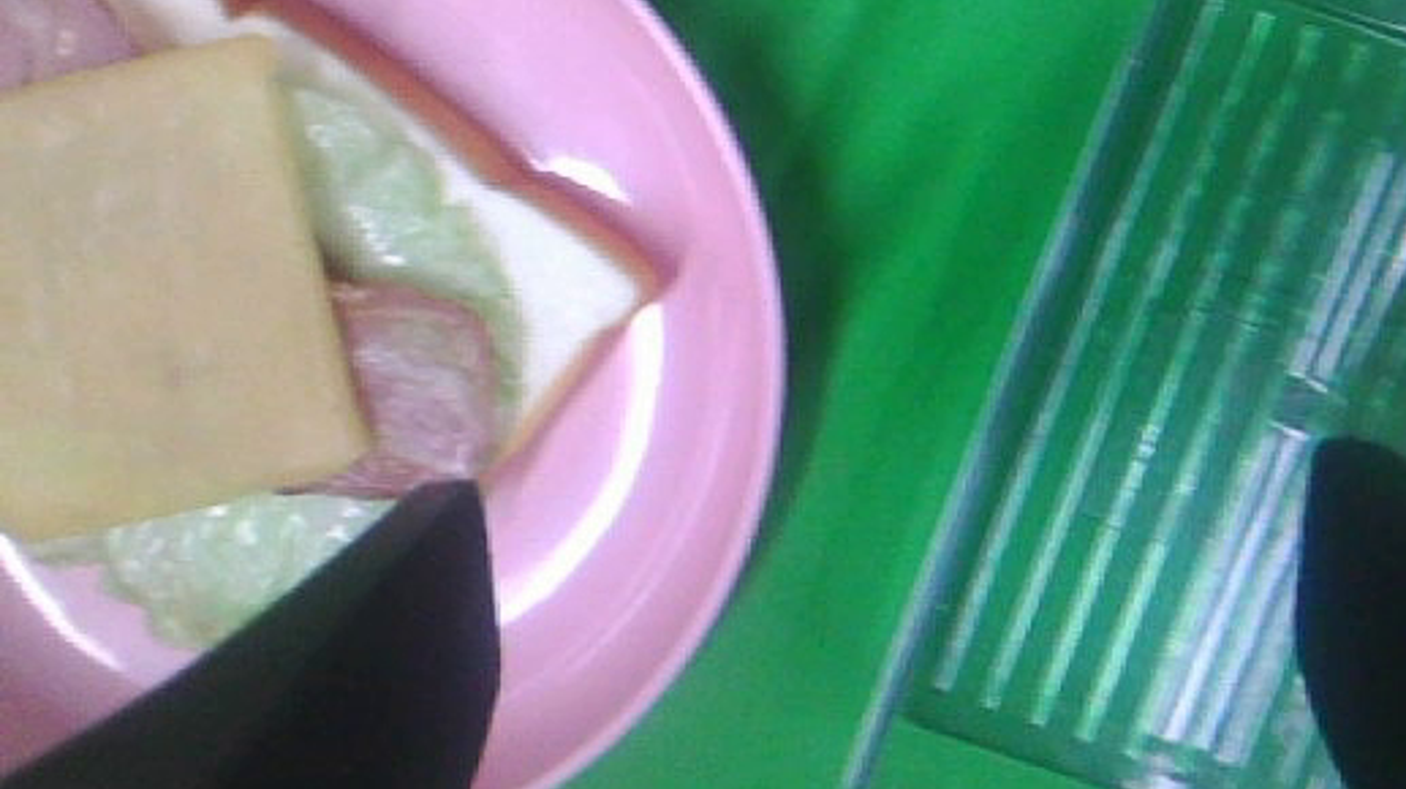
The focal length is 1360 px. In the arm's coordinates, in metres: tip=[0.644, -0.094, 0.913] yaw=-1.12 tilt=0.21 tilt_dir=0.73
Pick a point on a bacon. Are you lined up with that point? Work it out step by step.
Bacon: pixel (58, 31)
Spot straight below the gripper: (897, 221)
Error right in the image: about -0.158 m
Error up in the image: about 0.039 m
Image right, in the arm's axes = (cos(yaw), sin(yaw)) = (cos(-1.12), sin(-1.12)) = (0.436, -0.900)
Image up, in the arm's axes = (-sin(yaw), cos(yaw)) = (0.900, 0.436)
Move = error right * image right + error up * image up = -0.158 * (0.436, -0.900) + 0.039 * (0.900, 0.436) = (-0.034, 0.159) m
New position = tip + move = (0.644, -0.094) + (-0.034, 0.159) = (0.610, 0.065) m
Length of the move = sqrt((-0.034)^2 + 0.159^2) = 0.163 m
Lined up (within 0.02 m)? 0.163 >= 0.02, so no
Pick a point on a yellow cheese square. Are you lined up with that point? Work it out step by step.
Yellow cheese square: pixel (172, 352)
Spot straight below the gripper: (897, 221)
Error right in the image: about -0.138 m
Error up in the image: about -0.022 m
Image right, in the arm's axes = (cos(yaw), sin(yaw)) = (cos(-1.12), sin(-1.12)) = (0.436, -0.900)
Image up, in the arm's axes = (-sin(yaw), cos(yaw)) = (0.900, 0.436)
Move = error right * image right + error up * image up = -0.138 * (0.436, -0.900) + (-0.022) * (0.900, 0.436) = (-0.080, 0.115) m
New position = tip + move = (0.644, -0.094) + (-0.080, 0.115) = (0.564, 0.021) m
Length of the move = sqrt((-0.080)^2 + 0.115^2) = 0.140 m
Lined up (within 0.02 m)? 0.140 >= 0.02, so no
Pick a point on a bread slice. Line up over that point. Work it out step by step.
Bread slice: pixel (577, 276)
Spot straight below the gripper: (897, 221)
Error right in the image: about -0.063 m
Error up in the image: about -0.008 m
Image right, in the arm's axes = (cos(yaw), sin(yaw)) = (cos(-1.12), sin(-1.12)) = (0.436, -0.900)
Image up, in the arm's axes = (-sin(yaw), cos(yaw)) = (0.900, 0.436)
Move = error right * image right + error up * image up = -0.063 * (0.436, -0.900) + (-0.008) * (0.900, 0.436) = (-0.035, 0.053) m
New position = tip + move = (0.644, -0.094) + (-0.035, 0.053) = (0.609, -0.041) m
Length of the move = sqrt((-0.035)^2 + 0.053^2) = 0.064 m
Already lined up (within 0.02 m)? 0.064 >= 0.02, so no
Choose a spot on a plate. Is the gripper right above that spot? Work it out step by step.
Plate: pixel (626, 515)
Spot straight below the gripper: (897, 221)
Error right in the image: about -0.056 m
Error up in the image: about -0.063 m
Image right, in the arm's axes = (cos(yaw), sin(yaw)) = (cos(-1.12), sin(-1.12)) = (0.436, -0.900)
Image up, in the arm's axes = (-sin(yaw), cos(yaw)) = (0.900, 0.436)
Move = error right * image right + error up * image up = -0.056 * (0.436, -0.900) + (-0.063) * (0.900, 0.436) = (-0.081, 0.023) m
New position = tip + move = (0.644, -0.094) + (-0.081, 0.023) = (0.563, -0.071) m
Length of the move = sqrt((-0.081)^2 + 0.023^2) = 0.084 m
Lined up (within 0.02 m)? 0.084 >= 0.02, so no
